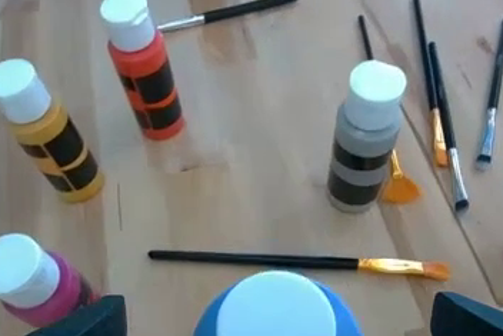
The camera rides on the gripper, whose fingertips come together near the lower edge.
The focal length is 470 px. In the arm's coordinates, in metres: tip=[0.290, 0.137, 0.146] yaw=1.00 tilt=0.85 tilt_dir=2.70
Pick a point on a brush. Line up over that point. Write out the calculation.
Brush: at (382, 265)
Spot straight below the gripper: (291, 317)
Error right in the image: about 0.048 m
Error up in the image: about 0.079 m
Image right, in the arm's axes = (cos(yaw), sin(yaw)) = (cos(1.00), sin(1.00)) = (0.540, 0.841)
Image up, in the arm's axes = (-sin(yaw), cos(yaw)) = (-0.841, 0.540)
Move = error right * image right + error up * image up = 0.048 * (0.540, 0.841) + 0.079 * (-0.841, 0.540) = (-0.041, 0.083) m
Target = tip + move = (0.290, 0.137) + (-0.041, 0.083) = (0.249, 0.220) m
Length of the move = sqrt((-0.041)^2 + 0.083^2) = 0.093 m
Lined up to begin with (within 0.02 m)? 0.093 >= 0.02, so no
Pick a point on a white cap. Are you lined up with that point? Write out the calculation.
White cap: at (276, 318)
Spot straight below the gripper: (291, 317)
Error right in the image: about -0.003 m
Error up in the image: about -0.002 m
Image right, in the arm's axes = (cos(yaw), sin(yaw)) = (cos(1.00), sin(1.00)) = (0.540, 0.841)
Image up, in the arm's axes = (-sin(yaw), cos(yaw)) = (-0.841, 0.540)
Move = error right * image right + error up * image up = -0.003 * (0.540, 0.841) + (-0.002) * (-0.841, 0.540) = (0.000, -0.004) m
Target = tip + move = (0.290, 0.137) + (0.000, -0.004) = (0.290, 0.133) m
Length of the move = sqrt(0.000^2 + (-0.004)^2) = 0.004 m
Lined up (within 0.02 m)? 0.004 < 0.02, so yes
